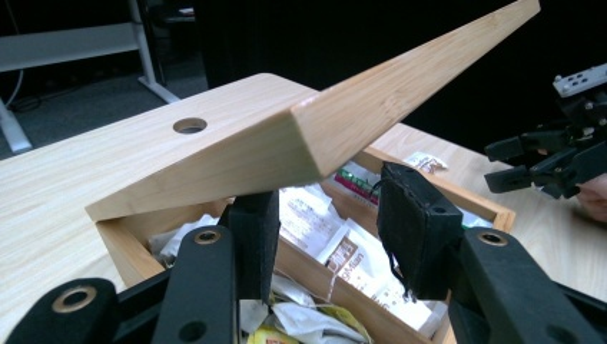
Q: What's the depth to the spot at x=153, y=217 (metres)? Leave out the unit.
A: 0.238
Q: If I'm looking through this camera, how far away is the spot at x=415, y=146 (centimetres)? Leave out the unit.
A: 47.3
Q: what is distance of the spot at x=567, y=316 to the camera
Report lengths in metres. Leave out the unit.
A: 0.049
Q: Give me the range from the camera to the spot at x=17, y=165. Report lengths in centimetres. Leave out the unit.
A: 37.0
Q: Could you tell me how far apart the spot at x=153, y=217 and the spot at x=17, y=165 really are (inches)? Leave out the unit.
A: 10.5
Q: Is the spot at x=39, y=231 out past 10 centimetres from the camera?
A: Yes.
